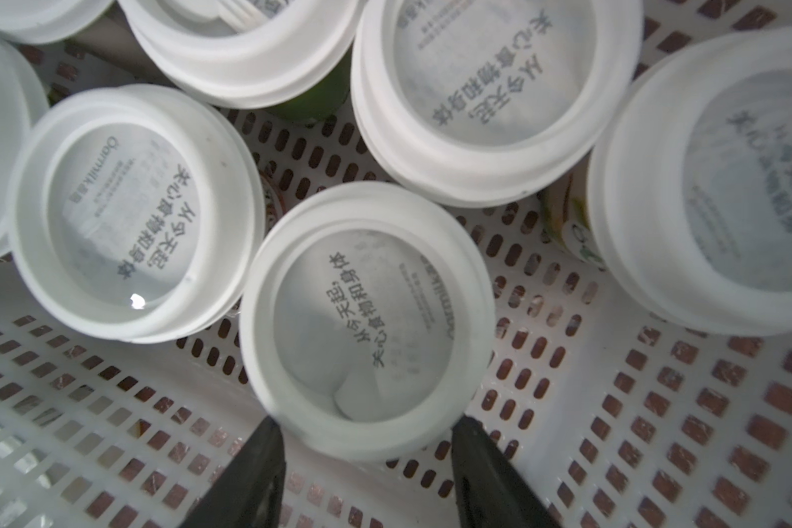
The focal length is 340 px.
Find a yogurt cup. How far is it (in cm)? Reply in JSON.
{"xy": [498, 45], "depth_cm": 8.9}
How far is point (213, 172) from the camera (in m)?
0.09
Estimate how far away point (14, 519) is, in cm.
11.2
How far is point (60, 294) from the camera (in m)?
0.10
